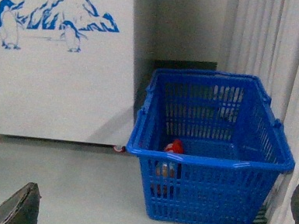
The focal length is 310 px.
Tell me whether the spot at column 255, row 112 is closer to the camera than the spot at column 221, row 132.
yes
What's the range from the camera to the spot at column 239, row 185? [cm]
68
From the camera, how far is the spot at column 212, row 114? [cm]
101
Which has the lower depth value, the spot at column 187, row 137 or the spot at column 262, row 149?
spot at column 262, row 149
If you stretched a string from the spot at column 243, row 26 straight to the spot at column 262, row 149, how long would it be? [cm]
49
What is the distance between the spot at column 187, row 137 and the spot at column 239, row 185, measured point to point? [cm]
39
